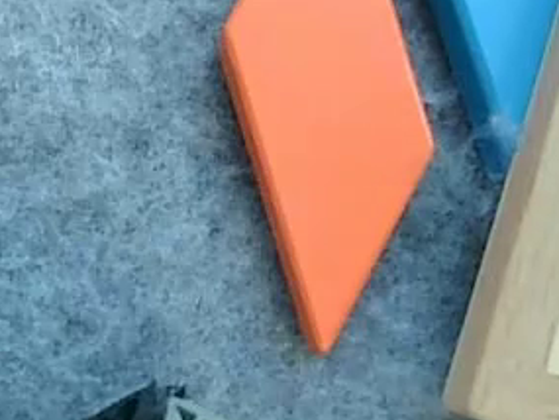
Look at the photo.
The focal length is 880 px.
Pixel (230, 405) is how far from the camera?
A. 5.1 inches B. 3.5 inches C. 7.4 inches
A. 5.1 inches
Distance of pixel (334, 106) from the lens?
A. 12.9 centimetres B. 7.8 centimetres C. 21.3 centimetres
A. 12.9 centimetres
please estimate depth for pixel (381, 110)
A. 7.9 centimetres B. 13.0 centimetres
B. 13.0 centimetres
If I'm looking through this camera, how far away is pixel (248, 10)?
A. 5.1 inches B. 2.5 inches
A. 5.1 inches
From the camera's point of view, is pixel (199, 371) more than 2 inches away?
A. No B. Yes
B. Yes
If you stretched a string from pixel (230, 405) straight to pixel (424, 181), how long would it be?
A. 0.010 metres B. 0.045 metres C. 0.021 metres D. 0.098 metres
B. 0.045 metres
